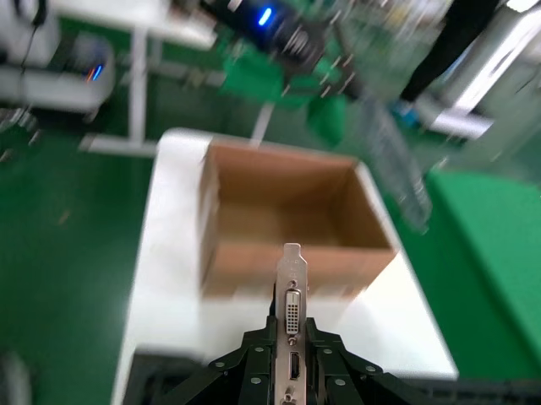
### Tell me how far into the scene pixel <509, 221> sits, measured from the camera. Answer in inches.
approximately 43.0 inches

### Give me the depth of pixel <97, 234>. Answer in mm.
approximately 1339 millimetres

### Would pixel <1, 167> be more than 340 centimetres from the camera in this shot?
no

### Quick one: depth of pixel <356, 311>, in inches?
approximately 25.5 inches

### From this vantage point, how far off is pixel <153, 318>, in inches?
approximately 20.9 inches

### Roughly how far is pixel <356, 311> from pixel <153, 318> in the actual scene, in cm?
approximately 37.6 centimetres

